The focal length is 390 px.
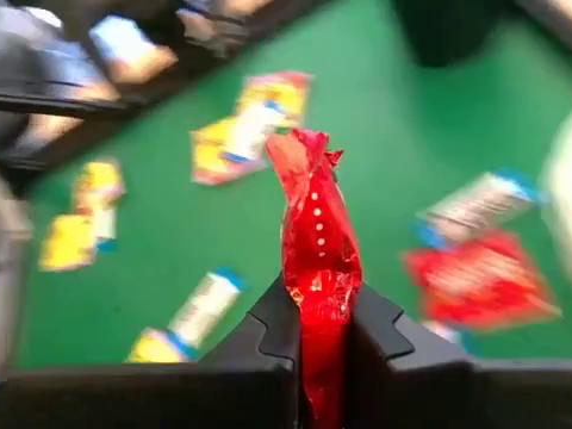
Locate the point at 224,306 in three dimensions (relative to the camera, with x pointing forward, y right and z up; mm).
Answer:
(394, -63, -94)

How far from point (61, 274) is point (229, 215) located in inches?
10.74

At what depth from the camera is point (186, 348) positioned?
39.2cm

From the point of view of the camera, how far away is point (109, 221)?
53.3 centimetres

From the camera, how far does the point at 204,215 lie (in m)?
0.465

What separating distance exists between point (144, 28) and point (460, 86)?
1.323 feet

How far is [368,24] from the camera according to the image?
0.492 metres

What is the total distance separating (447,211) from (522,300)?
0.301 ft

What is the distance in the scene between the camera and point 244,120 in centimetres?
50.5

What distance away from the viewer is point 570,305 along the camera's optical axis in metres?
0.280

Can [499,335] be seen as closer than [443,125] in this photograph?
Yes

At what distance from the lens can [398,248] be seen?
350mm

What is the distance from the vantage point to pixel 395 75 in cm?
43.7

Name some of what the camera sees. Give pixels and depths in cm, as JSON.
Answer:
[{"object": "red packet", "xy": [316, 255], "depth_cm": 7.9}]

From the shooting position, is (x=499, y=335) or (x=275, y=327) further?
(x=499, y=335)

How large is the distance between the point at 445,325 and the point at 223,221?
0.257m

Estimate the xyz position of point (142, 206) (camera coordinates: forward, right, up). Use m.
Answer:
(0.519, -0.194, 0.010)

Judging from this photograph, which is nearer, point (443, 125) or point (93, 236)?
point (443, 125)
